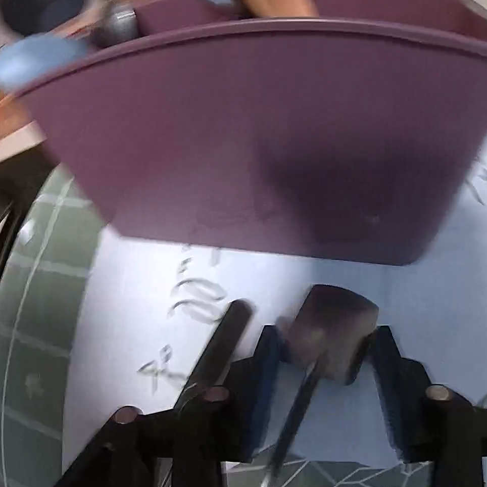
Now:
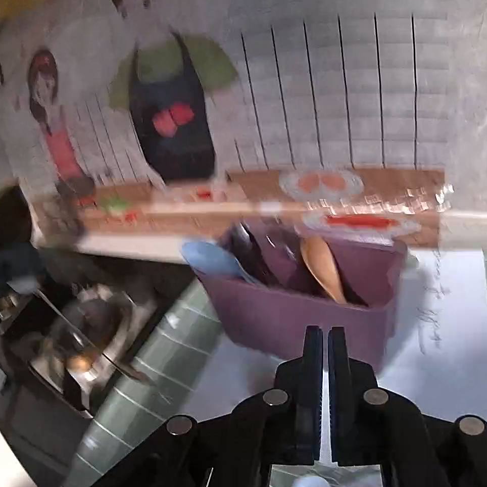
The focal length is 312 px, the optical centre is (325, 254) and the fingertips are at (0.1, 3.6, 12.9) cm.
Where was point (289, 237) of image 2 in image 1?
out of view
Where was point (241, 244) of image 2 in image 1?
[116, 35]
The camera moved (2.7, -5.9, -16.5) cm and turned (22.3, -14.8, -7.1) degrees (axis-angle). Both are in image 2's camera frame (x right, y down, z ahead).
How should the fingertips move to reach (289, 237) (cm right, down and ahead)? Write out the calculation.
In image 1: out of view, so can't triangulate
Depth by eye ~ 29.9 cm
Right of the camera = (x - centre x) * depth / focal length = (289 - 325) * 29.9 / 312 = -3.4 cm
Down from the camera = (y - centre y) * depth / focal length = (237 - 254) * 29.9 / 312 = -1.6 cm
From the fingertips = (right, down, depth) - fingertips = (-3.4, -1.6, 29.9) - (0.1, 3.6, 12.9) = (-3.5, -5.2, 17.0) cm
Between the fingers? no
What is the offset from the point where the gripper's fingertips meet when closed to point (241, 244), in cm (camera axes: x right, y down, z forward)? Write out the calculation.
In image 1: (116, 35)
Lens distortion: too large to triangulate
Depth by eye ~ 32.2 cm
Right of the camera ~ -8.9 cm
Down from the camera ~ -1.1 cm
From the fingertips = (right, down, depth) - fingertips = (-8.9, -1.1, 32.2) - (0.1, 3.6, 12.9) = (-9.0, -4.7, 19.3) cm
Between the fingers? no
